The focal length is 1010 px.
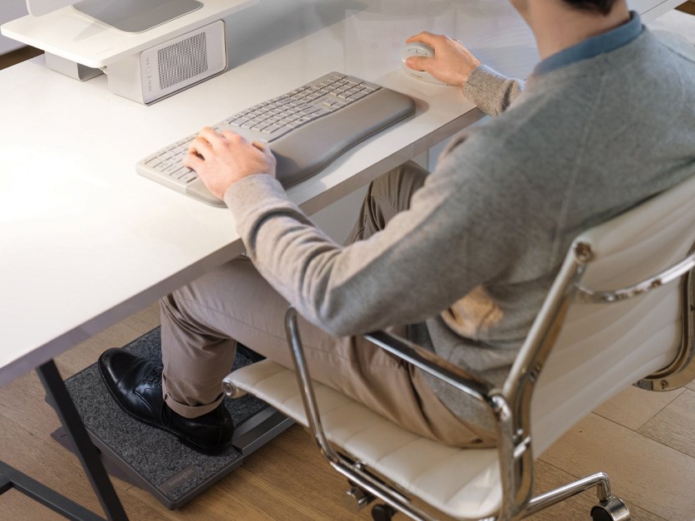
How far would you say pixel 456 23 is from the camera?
207cm

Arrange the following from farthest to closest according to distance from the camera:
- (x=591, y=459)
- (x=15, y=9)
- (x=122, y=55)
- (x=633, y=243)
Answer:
(x=15, y=9) > (x=591, y=459) > (x=122, y=55) > (x=633, y=243)

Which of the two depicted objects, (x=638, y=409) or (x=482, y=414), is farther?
(x=638, y=409)

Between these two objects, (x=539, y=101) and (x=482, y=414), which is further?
(x=482, y=414)

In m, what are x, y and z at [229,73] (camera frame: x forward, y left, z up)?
(1.88, 0.22, 0.35)

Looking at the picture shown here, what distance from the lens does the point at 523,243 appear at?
3.64 feet

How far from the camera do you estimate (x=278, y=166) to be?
150 cm

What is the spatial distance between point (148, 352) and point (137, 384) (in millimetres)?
235

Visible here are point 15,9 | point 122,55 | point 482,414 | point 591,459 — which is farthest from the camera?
point 15,9

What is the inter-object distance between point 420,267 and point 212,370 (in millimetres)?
755

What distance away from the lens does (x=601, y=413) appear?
2.16 metres

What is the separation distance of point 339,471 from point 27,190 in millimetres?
612

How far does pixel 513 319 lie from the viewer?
4.01 feet

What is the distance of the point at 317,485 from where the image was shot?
198 centimetres

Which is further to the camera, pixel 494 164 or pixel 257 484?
pixel 257 484

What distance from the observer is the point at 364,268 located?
1.17m

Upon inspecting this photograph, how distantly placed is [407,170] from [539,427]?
25.1 inches

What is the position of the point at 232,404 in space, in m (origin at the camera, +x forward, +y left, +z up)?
(2.20, 0.25, -0.31)

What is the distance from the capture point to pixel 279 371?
1.51 metres

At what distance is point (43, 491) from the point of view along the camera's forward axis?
1768 millimetres

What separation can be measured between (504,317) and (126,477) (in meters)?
1.07

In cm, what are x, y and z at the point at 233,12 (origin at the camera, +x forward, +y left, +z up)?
(188, 21, 46)

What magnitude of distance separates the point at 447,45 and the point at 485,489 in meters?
0.87
